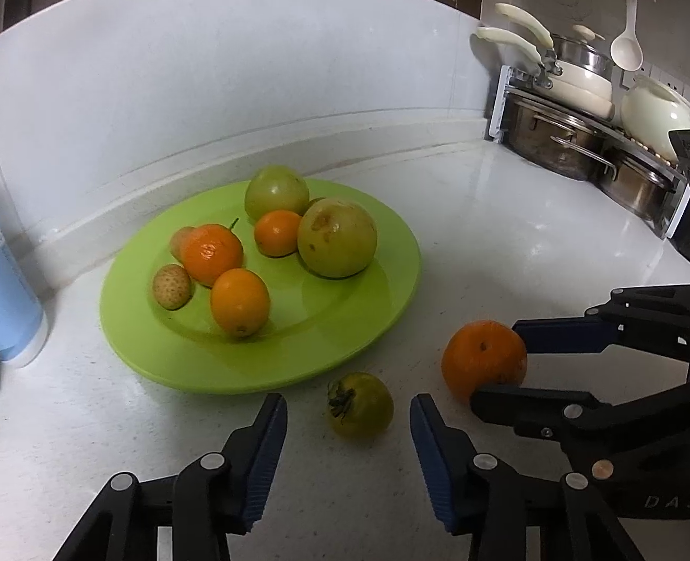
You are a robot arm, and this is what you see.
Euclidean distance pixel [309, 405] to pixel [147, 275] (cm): 15
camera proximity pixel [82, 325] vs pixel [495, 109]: pixel [82, 325]
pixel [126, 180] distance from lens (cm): 23
